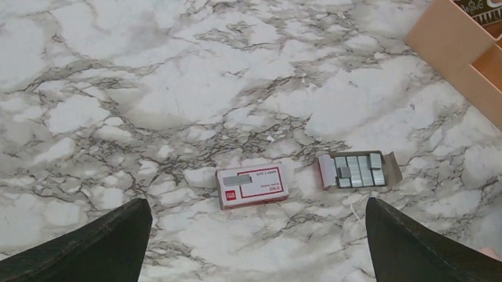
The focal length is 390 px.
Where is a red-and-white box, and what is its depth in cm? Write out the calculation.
Pixel: (251, 185)
Edge pixels: (218, 189), (285, 180)
Apparent span = sqrt((285 - 218)^2 + (189 - 180)^2) = 68 px
Real span ≈ 6.6 cm
Distance = focal length * real span / apparent span = 390 * 6.6 / 68 = 37.9 cm
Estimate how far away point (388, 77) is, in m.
0.486
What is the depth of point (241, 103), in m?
0.435
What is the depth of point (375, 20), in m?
0.514
